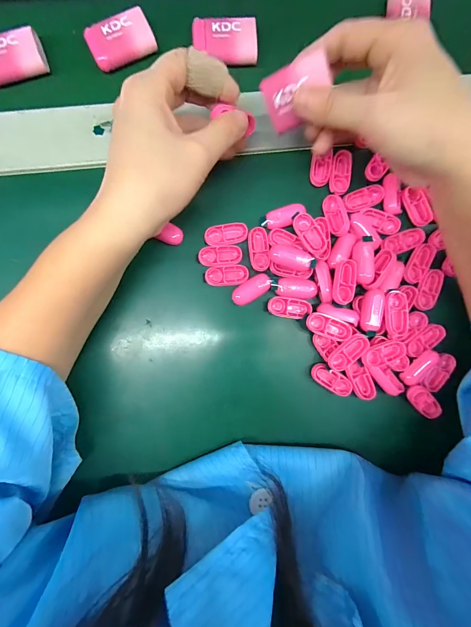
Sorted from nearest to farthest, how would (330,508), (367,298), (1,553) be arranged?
1. (1,553)
2. (330,508)
3. (367,298)

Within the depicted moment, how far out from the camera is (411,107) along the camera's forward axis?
167 mm

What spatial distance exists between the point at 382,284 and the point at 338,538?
180 mm

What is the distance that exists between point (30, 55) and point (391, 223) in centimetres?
31.8

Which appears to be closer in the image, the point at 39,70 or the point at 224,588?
the point at 224,588

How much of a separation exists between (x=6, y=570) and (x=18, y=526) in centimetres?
2.0

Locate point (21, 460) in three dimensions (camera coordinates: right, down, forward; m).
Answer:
(-0.120, 0.083, 0.171)

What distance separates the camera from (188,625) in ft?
0.49

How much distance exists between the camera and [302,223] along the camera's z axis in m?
0.24

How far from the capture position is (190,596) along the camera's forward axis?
156 mm

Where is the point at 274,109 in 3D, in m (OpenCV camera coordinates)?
(0.026, -0.137, 0.203)

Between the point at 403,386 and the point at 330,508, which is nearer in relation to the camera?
the point at 330,508

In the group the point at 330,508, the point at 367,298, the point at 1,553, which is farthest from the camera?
the point at 367,298

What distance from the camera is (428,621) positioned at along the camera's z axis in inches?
5.34

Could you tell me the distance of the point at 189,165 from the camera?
17.6 cm

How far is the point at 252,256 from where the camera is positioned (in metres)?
0.24

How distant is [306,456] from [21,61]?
15.09 inches

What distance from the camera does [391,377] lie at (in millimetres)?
244

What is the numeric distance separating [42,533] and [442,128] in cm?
32.7

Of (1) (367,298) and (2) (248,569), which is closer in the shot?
(2) (248,569)

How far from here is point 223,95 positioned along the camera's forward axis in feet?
0.66

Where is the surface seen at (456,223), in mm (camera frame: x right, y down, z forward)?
(145, -59, 198)

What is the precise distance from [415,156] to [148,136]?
15.3 cm
